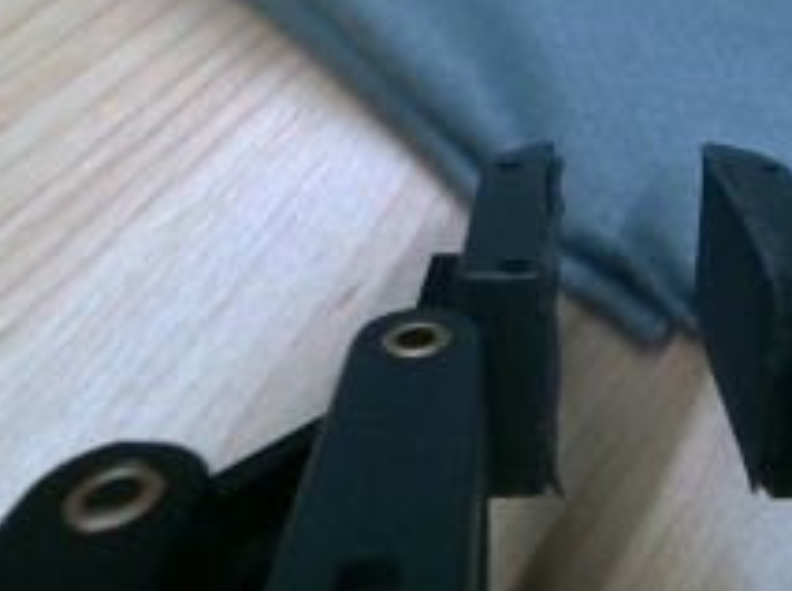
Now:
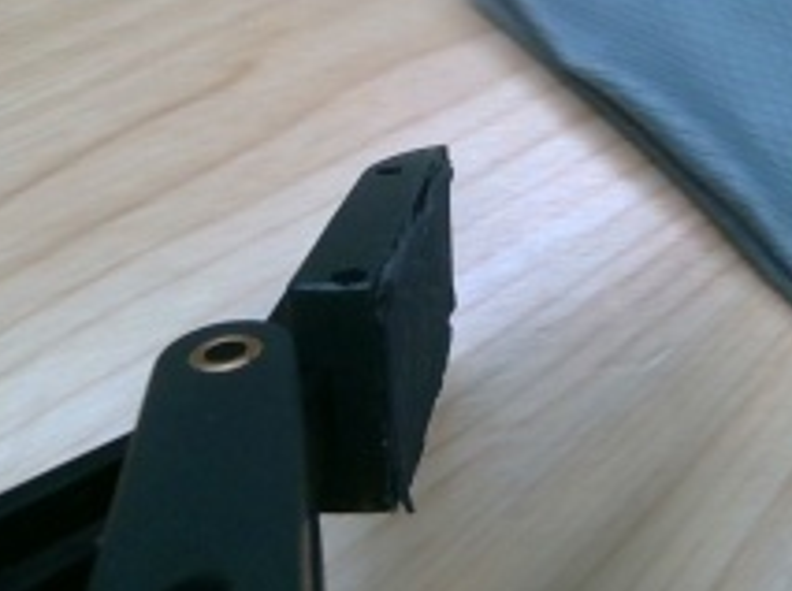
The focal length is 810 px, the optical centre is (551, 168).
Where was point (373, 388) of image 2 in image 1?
on the gripper
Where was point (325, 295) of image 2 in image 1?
on the gripper
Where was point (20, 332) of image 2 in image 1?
out of view
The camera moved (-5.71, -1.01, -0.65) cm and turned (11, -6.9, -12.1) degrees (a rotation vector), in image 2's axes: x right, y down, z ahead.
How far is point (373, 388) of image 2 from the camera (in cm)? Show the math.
Same point in image 1: it moves with the camera, so can't triangulate
Estimated depth ~ 7.1 cm
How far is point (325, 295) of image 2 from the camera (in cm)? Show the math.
Same point in image 1: it moves with the camera, so can't triangulate
Estimated depth ~ 6.9 cm
